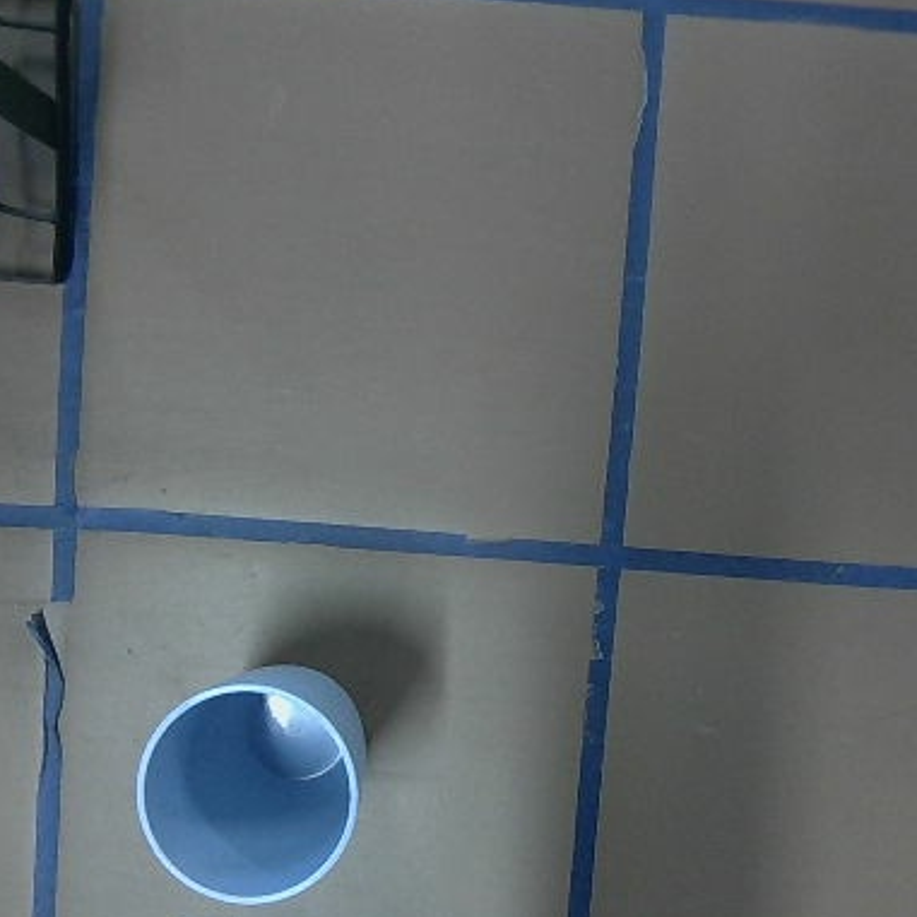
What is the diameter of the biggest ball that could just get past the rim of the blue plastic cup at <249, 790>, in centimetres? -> 7
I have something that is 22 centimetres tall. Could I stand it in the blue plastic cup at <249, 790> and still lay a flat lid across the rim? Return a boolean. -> false
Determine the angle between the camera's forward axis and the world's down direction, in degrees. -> 1
